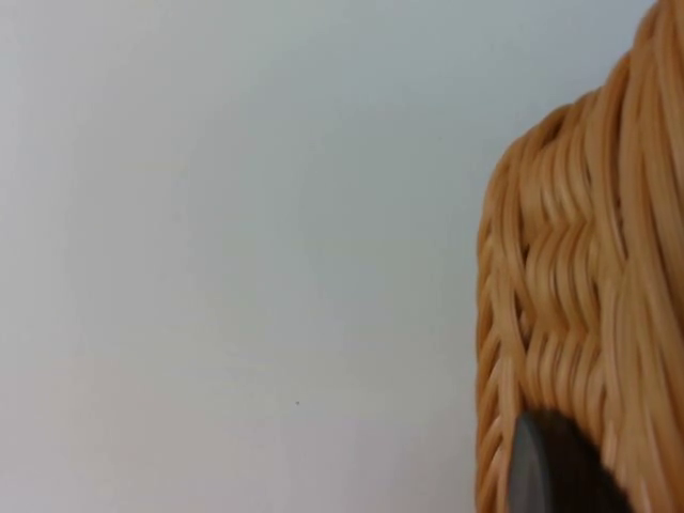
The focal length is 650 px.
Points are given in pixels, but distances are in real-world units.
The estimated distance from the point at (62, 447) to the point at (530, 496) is 14 centimeters.
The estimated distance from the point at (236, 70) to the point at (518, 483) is 17 centimeters.
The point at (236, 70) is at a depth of 23 centimeters.
